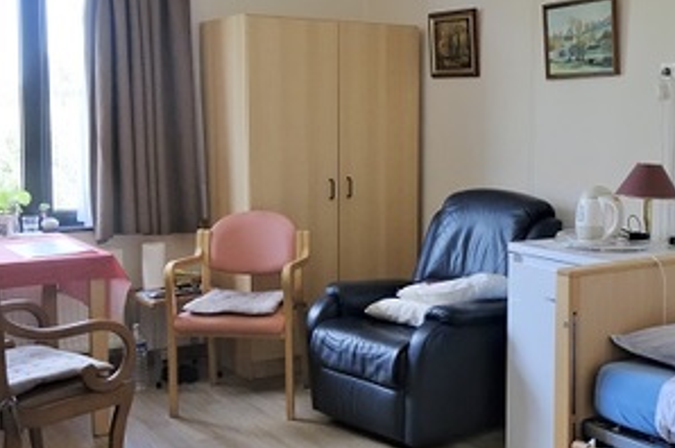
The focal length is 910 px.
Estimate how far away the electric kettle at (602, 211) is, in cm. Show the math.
Opposite edges: (599, 186), (599, 242)
True size ≈ 21.2 cm
Size in pixels = 242 - 186 = 56 px
Distance from the camera = focal length * true size / size in pixels = 910 * 21.2 / 56 = 344.5 cm
